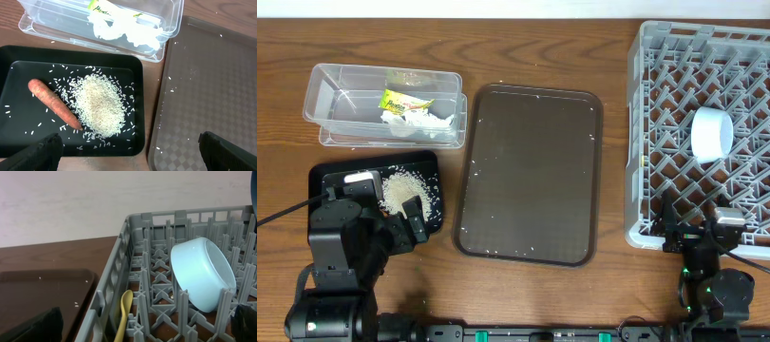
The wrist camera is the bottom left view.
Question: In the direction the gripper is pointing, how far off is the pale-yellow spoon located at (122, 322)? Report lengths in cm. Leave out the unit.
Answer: 12.4

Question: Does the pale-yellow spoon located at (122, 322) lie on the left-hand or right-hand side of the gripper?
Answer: left

